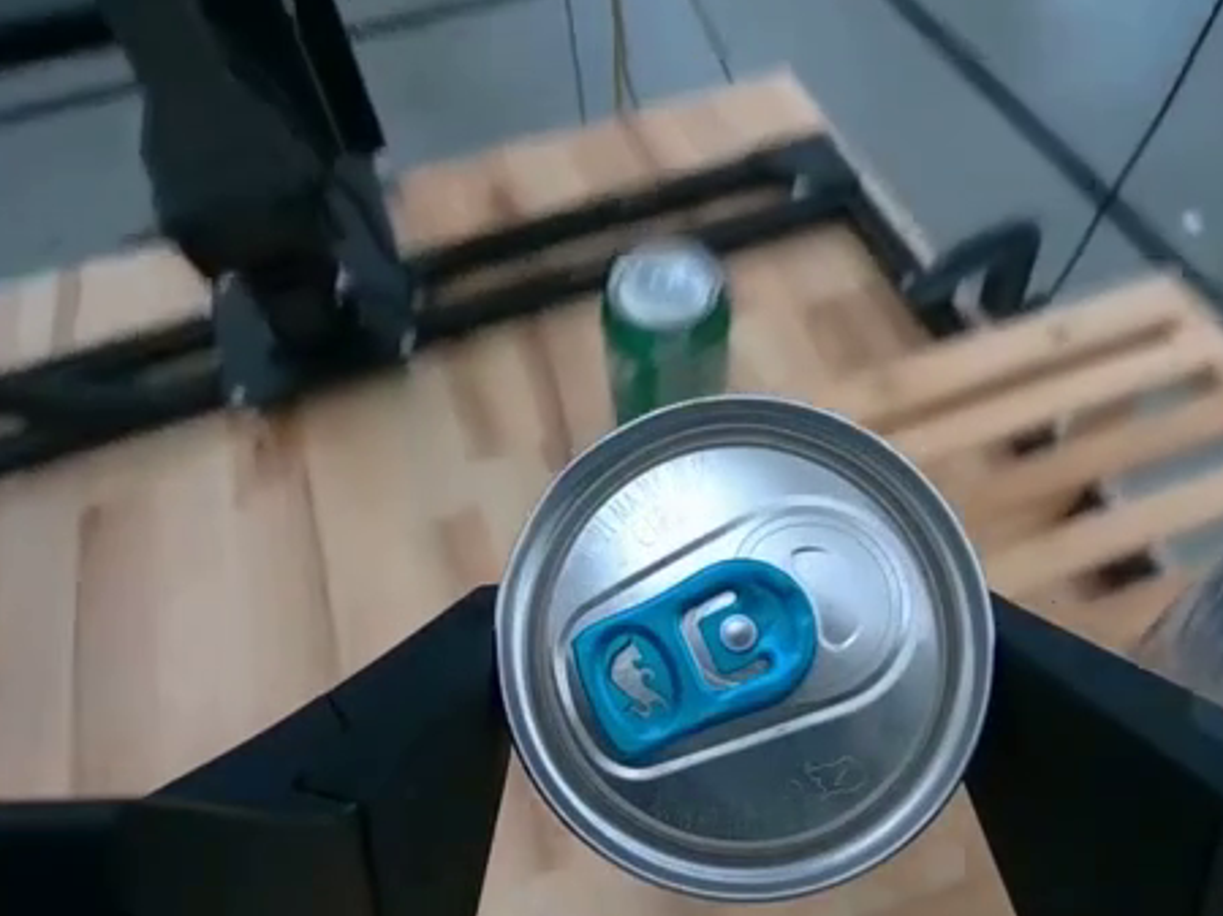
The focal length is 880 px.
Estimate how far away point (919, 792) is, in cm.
8.6
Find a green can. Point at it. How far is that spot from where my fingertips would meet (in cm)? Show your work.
Where the fingertips would meet: pixel (738, 616), depth: about 10.9 cm
Green can: pixel (664, 308), depth: about 41.8 cm
Forward = object depth - fingertip depth = 41.8 - 10.9 = 30.9 cm
Right of the fingertips: about -0.5 cm
Down from the fingertips: about -9.3 cm
Distance = sqrt(forward^2 + right^2 + down^2) = sqrt(30.9^2 + (-0.5)^2 + (-9.3)^2) = 32.3 cm
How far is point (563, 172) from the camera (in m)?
0.671
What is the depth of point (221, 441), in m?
0.546
